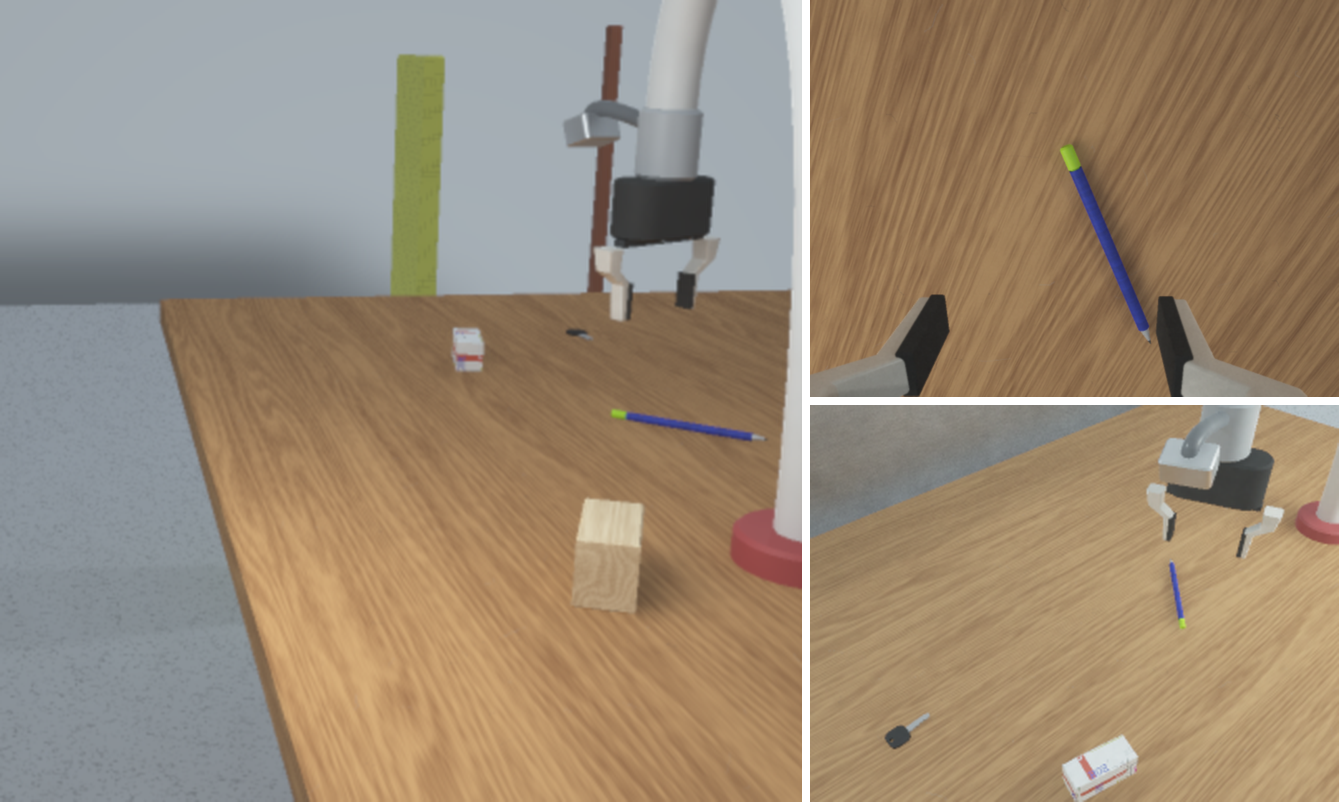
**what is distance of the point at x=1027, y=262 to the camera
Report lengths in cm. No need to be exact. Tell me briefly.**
The camera sees the point at x=1027, y=262 at a depth of 25 cm.

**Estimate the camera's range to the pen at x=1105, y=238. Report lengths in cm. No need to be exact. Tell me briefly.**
The camera is separated from the pen at x=1105, y=238 by 24 cm.

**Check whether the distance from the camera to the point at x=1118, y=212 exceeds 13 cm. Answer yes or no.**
Yes.

